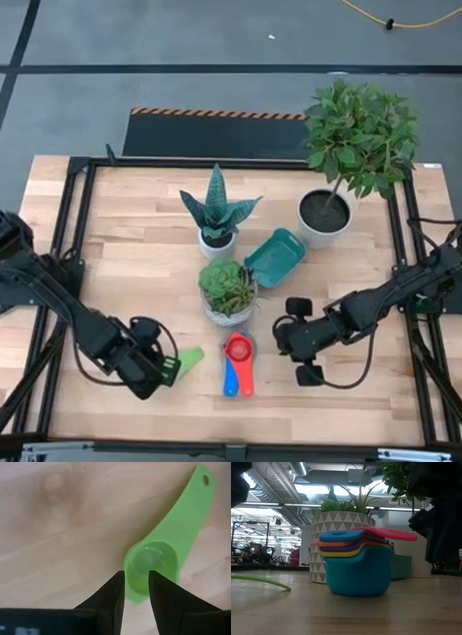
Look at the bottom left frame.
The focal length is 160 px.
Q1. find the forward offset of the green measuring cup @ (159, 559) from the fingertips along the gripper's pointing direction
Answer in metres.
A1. 0.044

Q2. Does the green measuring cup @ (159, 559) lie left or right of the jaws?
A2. right

